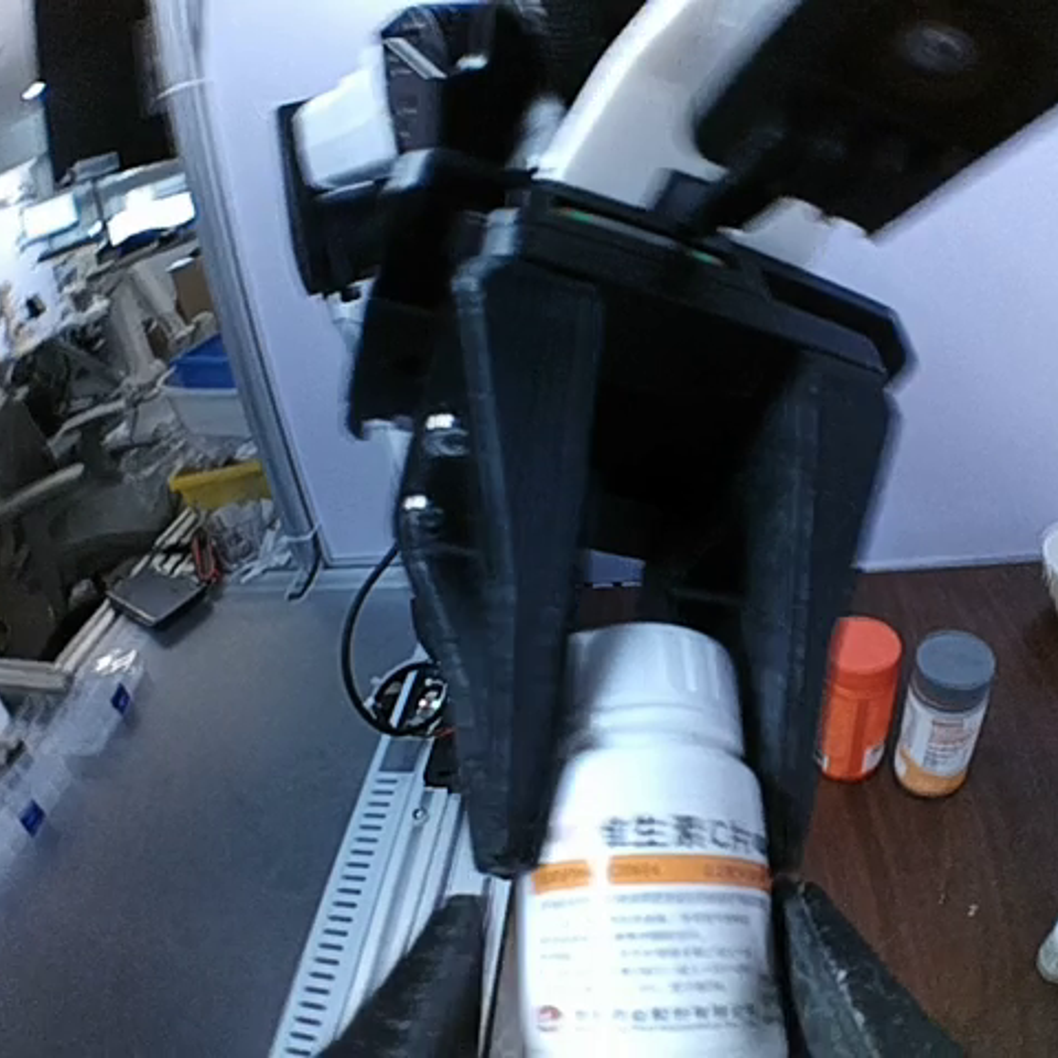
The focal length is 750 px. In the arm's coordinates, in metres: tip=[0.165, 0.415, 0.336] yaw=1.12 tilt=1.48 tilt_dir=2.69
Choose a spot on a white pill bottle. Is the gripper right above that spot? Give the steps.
White pill bottle: at (646, 902)
Where the gripper would land: (632, 924)
Error right in the image: about 0.003 m
Error up in the image: about -0.009 m, after correcting for the viewing angle (in raw pixels, the point is above the landing spot)
Image right, in the arm's axes = (cos(yaw), sin(yaw)) = (cos(1.12), sin(1.12)) = (0.436, 0.900)
Image up, in the arm's axes = (-sin(yaw), cos(yaw)) = (-0.900, 0.436)
Move = error right * image right + error up * image up = 0.003 * (0.436, 0.900) + (-0.009) * (-0.900, 0.436) = (0.009, -0.001) m
Goal = tip + move = (0.165, 0.415) + (0.009, -0.001) = (0.174, 0.414) m
Length of the move = sqrt(0.009^2 + (-0.001)^2) = 0.009 m
Lined up (within 0.02 m)? 0.009 < 0.02, so yes
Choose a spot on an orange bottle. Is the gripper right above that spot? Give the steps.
Orange bottle: at (862, 671)
Where the gripper would land: (632, 924)
Error right in the image: about 0.127 m
Error up in the image: about 0.281 m
Image right, in the arm's axes = (cos(yaw), sin(yaw)) = (cos(1.12), sin(1.12)) = (0.436, 0.900)
Image up, in the arm's axes = (-sin(yaw), cos(yaw)) = (-0.900, 0.436)
Move = error right * image right + error up * image up = 0.127 * (0.436, 0.900) + 0.281 * (-0.900, 0.436) = (-0.198, 0.237) m
Goal = tip + move = (0.165, 0.415) + (-0.198, 0.237) = (-0.033, 0.652) m
Length of the move = sqrt((-0.198)^2 + 0.237^2) = 0.309 m
Lined up (within 0.02 m)? 0.309 >= 0.02, so no
